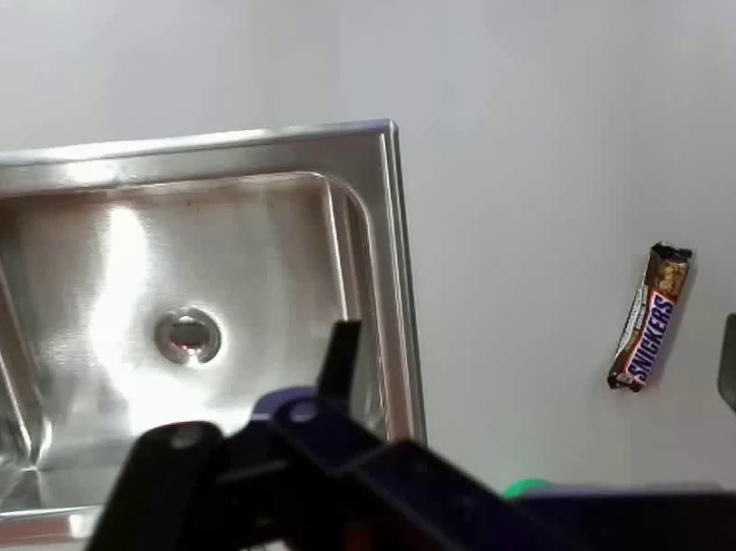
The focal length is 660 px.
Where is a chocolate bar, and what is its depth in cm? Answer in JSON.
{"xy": [651, 317], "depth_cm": 53.2}
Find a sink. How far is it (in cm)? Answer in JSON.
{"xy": [194, 163], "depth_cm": 51.3}
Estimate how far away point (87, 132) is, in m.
0.51
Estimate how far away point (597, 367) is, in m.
0.57
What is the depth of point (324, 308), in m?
0.64
